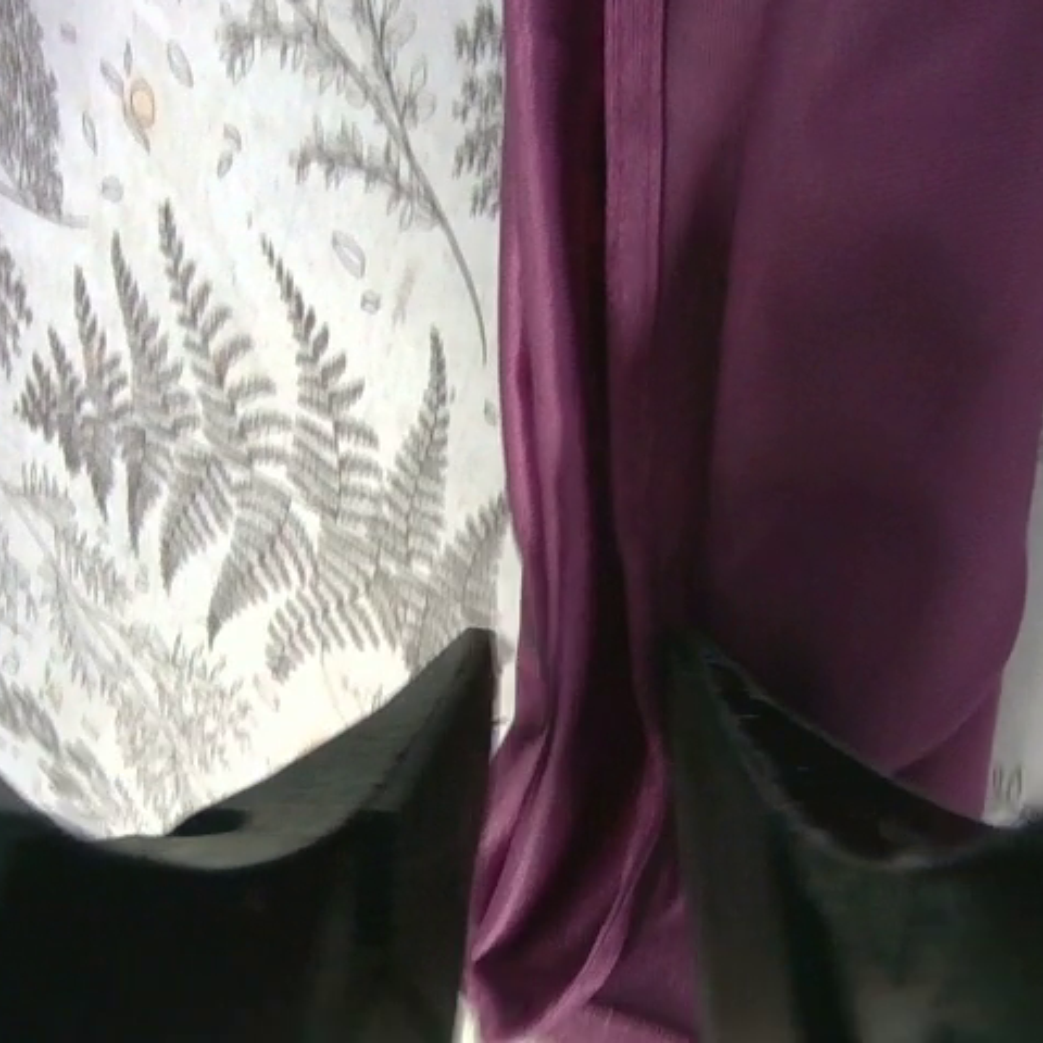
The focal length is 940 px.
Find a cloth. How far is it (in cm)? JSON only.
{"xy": [796, 164], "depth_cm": 11.3}
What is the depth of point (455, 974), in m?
0.11
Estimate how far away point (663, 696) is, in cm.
13.7
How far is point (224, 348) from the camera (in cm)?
19.3
